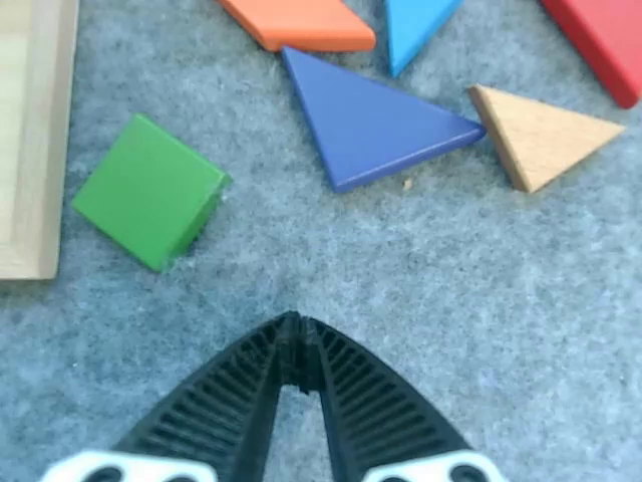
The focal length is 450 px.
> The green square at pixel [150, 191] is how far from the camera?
13.3 cm
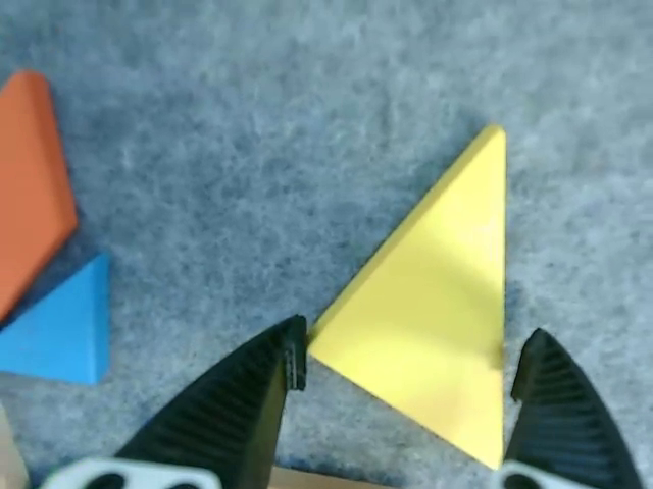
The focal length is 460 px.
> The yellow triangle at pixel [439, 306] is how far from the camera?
11.1 cm
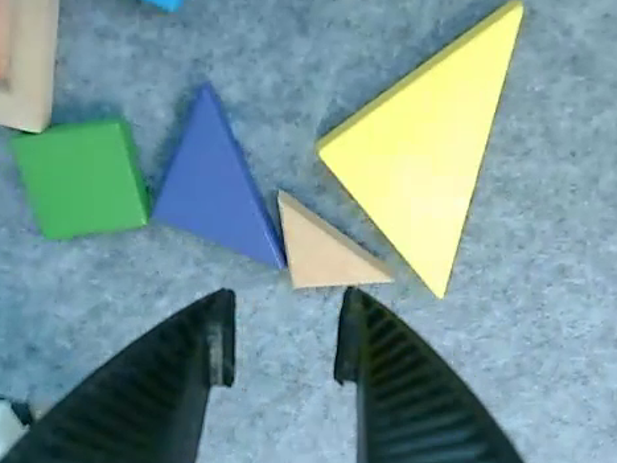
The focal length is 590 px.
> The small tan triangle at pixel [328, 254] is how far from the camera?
19.5 cm
